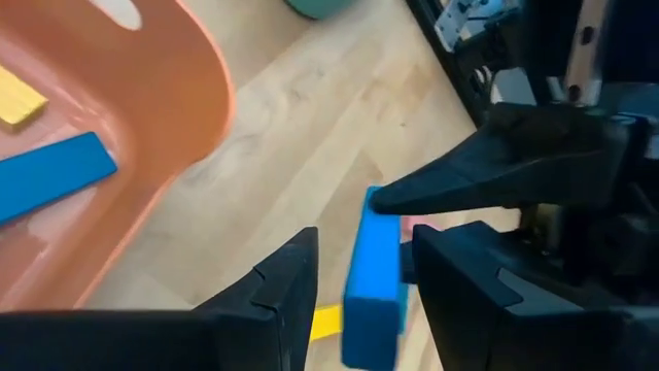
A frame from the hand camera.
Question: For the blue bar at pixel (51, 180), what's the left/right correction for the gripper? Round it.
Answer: Left 17 centimeters.

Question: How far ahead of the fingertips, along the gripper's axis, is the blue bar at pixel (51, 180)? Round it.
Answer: 8 centimeters.

